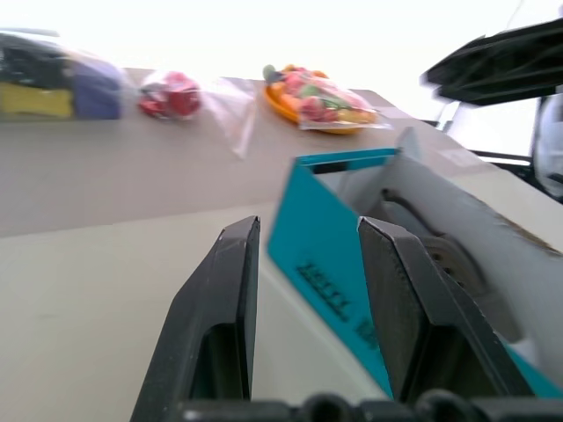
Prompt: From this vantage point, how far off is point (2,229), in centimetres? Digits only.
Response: 24.7

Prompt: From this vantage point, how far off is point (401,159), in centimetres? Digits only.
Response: 32.6

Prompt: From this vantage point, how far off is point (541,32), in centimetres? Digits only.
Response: 15.3

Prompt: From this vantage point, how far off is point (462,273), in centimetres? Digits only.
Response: 27.5

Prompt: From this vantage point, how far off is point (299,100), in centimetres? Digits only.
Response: 55.5

